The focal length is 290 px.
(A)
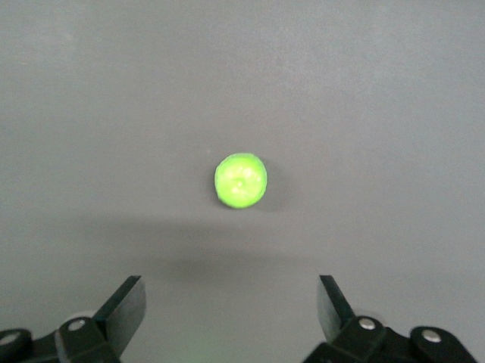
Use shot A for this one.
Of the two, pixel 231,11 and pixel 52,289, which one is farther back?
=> pixel 52,289
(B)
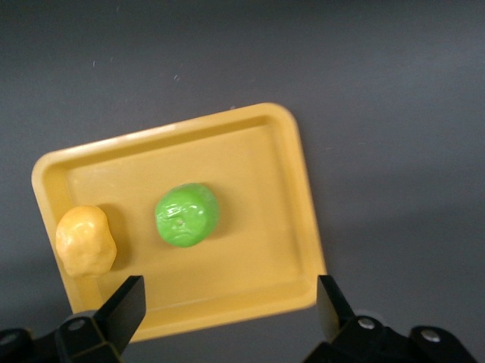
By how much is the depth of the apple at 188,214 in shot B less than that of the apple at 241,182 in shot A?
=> 5.8 cm
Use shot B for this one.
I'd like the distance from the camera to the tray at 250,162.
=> 38.0 cm
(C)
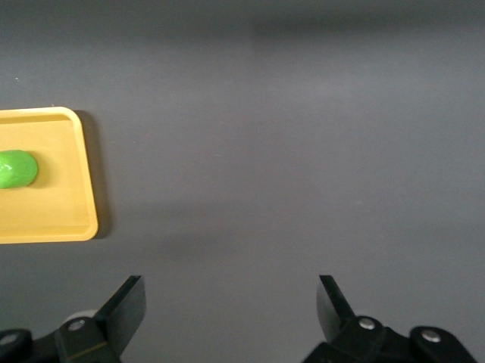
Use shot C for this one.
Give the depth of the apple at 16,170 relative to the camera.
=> 53.3 cm
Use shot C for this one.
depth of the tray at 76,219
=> 60.5 cm
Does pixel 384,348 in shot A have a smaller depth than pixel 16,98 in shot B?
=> yes
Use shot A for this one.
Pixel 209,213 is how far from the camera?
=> 44.8 cm
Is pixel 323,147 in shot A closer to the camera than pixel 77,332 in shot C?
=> no
